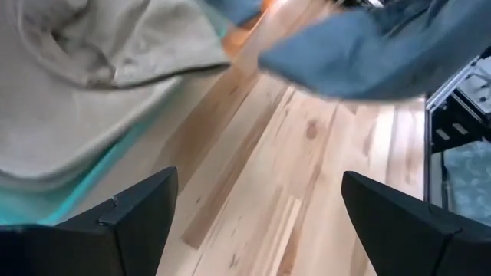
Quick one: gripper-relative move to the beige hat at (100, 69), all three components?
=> left 15 cm, up 4 cm and forward 14 cm
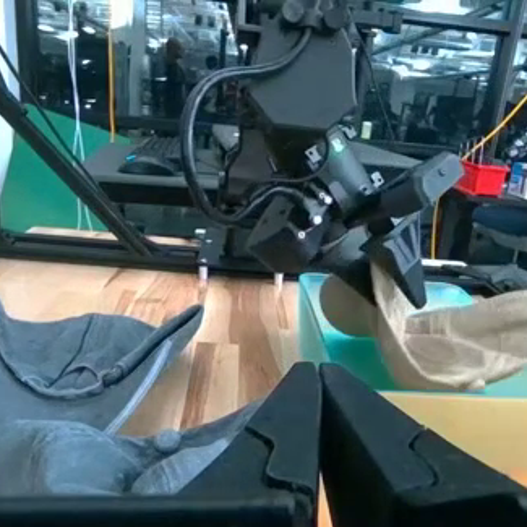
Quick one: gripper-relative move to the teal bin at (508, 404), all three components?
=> right 15 cm, down 14 cm and forward 21 cm
